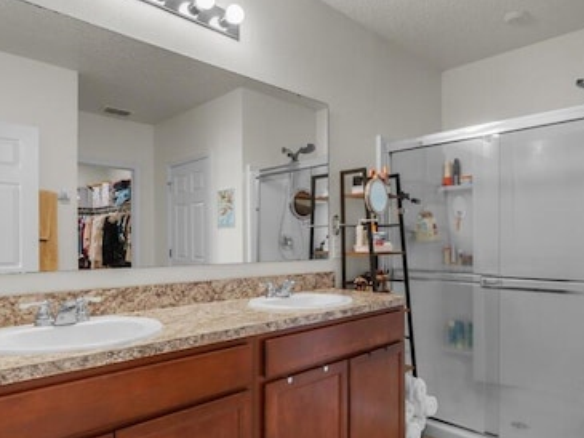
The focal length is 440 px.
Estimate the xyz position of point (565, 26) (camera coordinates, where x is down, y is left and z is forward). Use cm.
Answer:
(-127, -181, 281)

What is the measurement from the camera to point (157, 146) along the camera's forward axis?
1.99m

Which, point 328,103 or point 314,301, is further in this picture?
point 328,103

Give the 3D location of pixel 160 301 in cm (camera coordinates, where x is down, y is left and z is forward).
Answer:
(35, 54, 190)

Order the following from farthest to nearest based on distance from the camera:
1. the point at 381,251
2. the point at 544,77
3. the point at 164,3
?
the point at 544,77, the point at 381,251, the point at 164,3

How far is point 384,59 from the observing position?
3108mm

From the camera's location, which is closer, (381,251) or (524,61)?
(381,251)

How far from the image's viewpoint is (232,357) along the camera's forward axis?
1.46 m

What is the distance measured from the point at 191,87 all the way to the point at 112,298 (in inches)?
38.9

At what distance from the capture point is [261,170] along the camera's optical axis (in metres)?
2.32

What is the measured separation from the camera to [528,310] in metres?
2.30

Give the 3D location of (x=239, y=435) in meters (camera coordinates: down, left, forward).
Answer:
(0.72, 0.17, 1.46)

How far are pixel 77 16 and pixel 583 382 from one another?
2.82 metres

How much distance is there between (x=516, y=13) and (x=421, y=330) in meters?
2.09

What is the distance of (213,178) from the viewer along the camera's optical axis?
2.13m

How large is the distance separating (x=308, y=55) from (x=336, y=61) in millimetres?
247

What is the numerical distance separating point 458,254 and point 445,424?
3.48ft

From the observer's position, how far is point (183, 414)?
1332 mm

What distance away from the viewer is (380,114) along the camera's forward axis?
303cm

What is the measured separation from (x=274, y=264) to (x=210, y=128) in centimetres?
76

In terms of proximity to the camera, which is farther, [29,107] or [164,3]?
[164,3]

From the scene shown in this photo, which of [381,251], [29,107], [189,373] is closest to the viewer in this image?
[189,373]

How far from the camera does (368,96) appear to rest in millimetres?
2959
